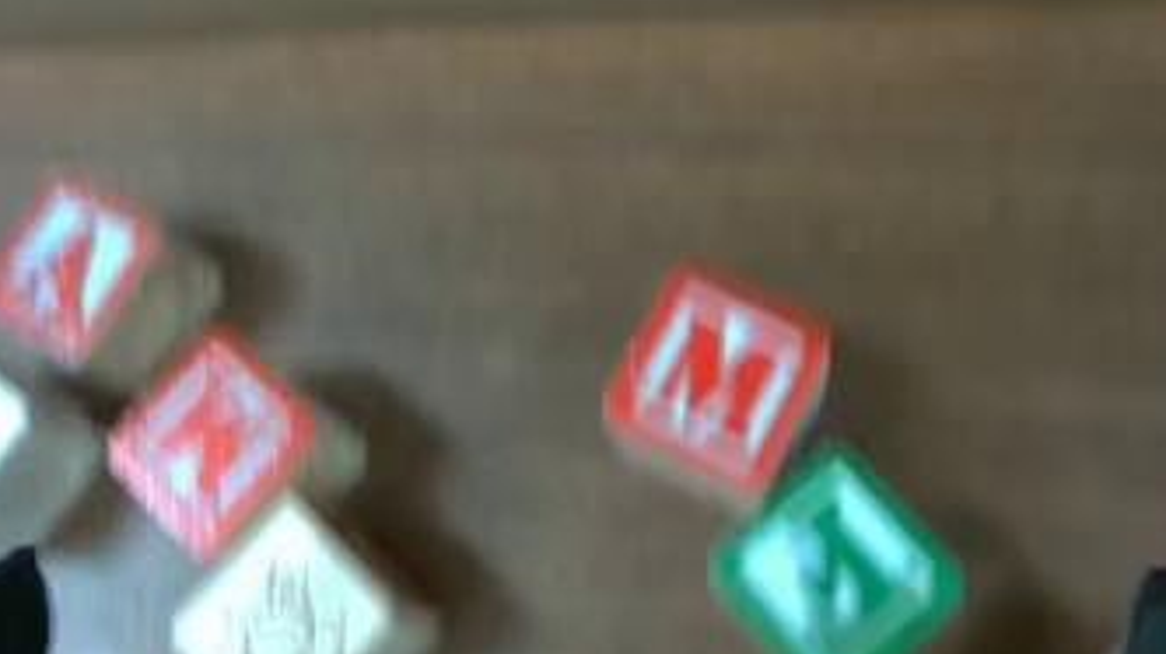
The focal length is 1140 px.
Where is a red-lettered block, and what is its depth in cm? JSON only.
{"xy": [723, 372], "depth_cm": 19.4}
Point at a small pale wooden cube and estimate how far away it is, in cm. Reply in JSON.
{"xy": [302, 634], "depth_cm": 18.9}
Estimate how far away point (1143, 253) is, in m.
0.220
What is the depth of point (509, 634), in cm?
21.2
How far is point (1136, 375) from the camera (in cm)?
21.2
